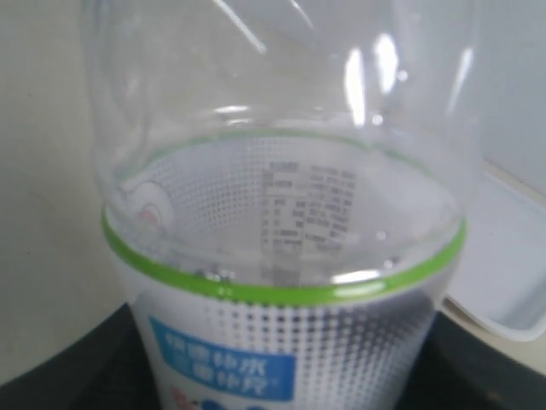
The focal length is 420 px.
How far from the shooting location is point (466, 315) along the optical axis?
251mm

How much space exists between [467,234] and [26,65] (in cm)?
39.1

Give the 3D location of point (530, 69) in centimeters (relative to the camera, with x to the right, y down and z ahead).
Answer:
(21.7, -9.9, 35.6)

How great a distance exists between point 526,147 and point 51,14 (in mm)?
509

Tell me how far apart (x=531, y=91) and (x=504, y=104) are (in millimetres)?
23

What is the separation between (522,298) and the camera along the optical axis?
10.74 inches

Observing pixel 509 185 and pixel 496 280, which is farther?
pixel 509 185

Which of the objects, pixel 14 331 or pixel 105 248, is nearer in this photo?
pixel 14 331

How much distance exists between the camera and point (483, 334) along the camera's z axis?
24.2 cm

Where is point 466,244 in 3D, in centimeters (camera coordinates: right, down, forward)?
(14.0, 4.1, 30.6)

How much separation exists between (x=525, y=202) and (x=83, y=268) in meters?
0.359

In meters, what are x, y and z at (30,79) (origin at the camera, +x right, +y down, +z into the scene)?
(-0.201, -0.091, 0.355)

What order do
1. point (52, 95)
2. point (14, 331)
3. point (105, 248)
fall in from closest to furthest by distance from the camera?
point (14, 331) → point (105, 248) → point (52, 95)

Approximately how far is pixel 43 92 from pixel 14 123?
0.051m

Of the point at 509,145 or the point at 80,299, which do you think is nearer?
the point at 80,299

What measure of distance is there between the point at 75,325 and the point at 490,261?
263mm

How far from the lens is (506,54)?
0.362 meters

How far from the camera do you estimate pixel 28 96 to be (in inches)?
13.10

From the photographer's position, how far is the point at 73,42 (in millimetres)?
431

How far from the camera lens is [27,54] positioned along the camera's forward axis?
38.8 cm

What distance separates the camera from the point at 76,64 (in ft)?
1.293

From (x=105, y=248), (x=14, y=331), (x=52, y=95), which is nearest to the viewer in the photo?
(x=14, y=331)

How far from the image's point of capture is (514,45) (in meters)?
0.356
